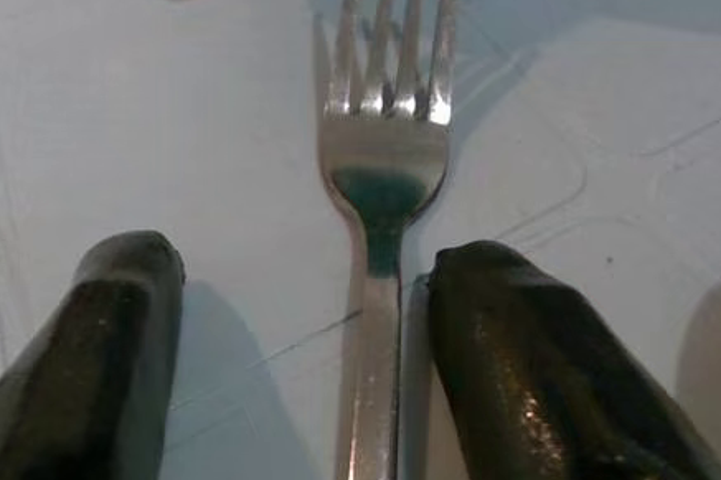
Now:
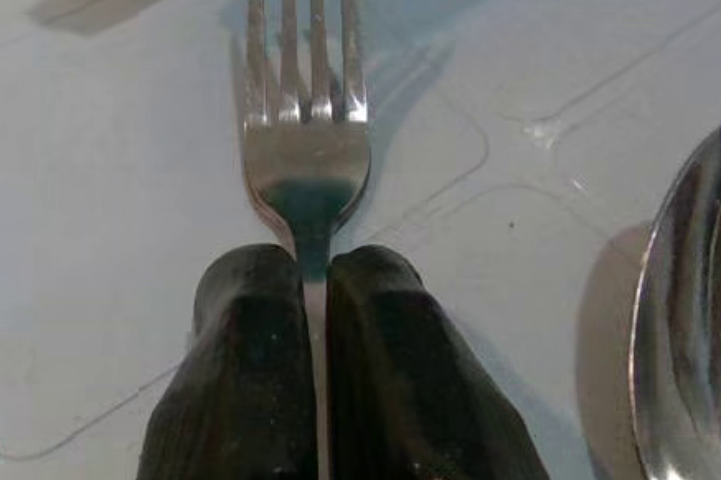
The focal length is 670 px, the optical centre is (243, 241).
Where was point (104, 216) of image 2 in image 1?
[184, 192]
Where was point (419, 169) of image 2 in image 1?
[514, 187]
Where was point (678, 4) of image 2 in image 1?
out of view
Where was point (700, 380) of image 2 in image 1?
out of view
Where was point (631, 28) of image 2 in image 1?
out of view
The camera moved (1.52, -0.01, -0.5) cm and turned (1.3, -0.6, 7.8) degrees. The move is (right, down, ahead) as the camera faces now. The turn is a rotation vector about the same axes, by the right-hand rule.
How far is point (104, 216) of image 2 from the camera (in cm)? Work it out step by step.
Match in image 1: (184, 192)
Lens distortion: small
Corrected for the turn = (184, 192) rotated by (-1.3, 0.6, -7.8) degrees = (186, 215)
Disparity in x = 186 - 104 = 82 px
Pixels from centre = 186 - 243 = -57 px
Depth = (focal length · move right - pixels from centre · move ahead) / disparity = (670 · 1.52 - (-57) · (-0.5)) / 82 = (1018.4 - 28.5) / 82 = 989.9 / 82 = 12.1 cm
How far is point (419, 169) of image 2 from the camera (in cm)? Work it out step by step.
Match in image 1: (514, 187)
Lens distortion: small
Corrected for the turn = (514, 187) rotated by (-1.3, 0.6, -7.8) degrees = (513, 165)
Disparity in x = 513 - 419 = 94 px
Pixels from centre = 513 - 243 = 270 px
Depth = (focal length · move right - pixels from centre · move ahead) / disparity = (670 · 1.52 - 270 · (-0.5)) / 94 = (1018.4 - (-135)) / 94 = 1153.4 / 94 = 12.3 cm
